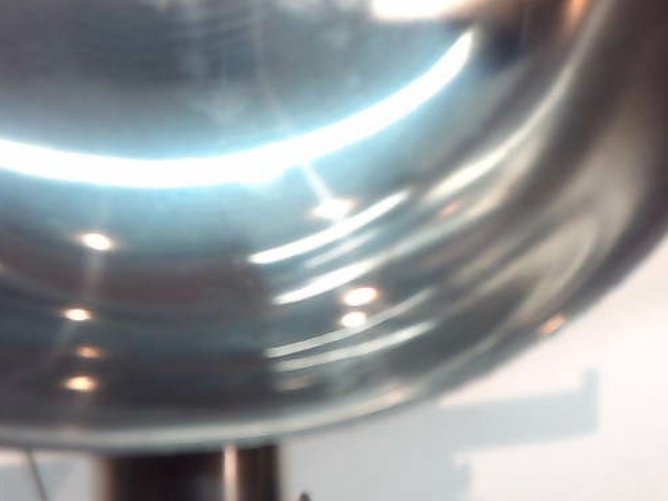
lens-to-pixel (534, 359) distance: 18 cm
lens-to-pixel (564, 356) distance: 19 cm
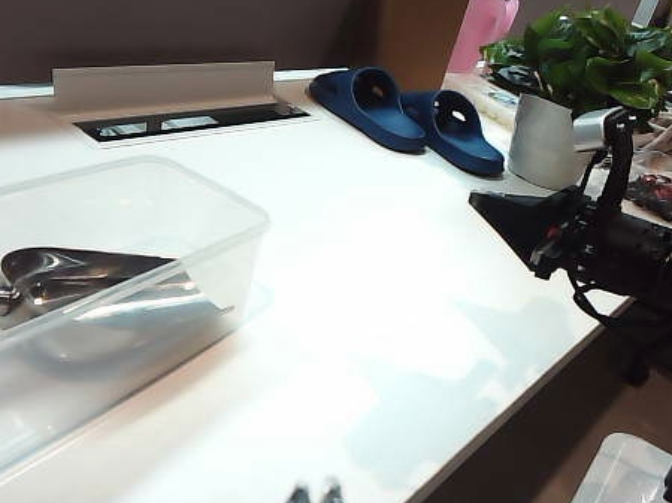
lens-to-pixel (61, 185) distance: 53 cm
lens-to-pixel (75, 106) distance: 87 cm
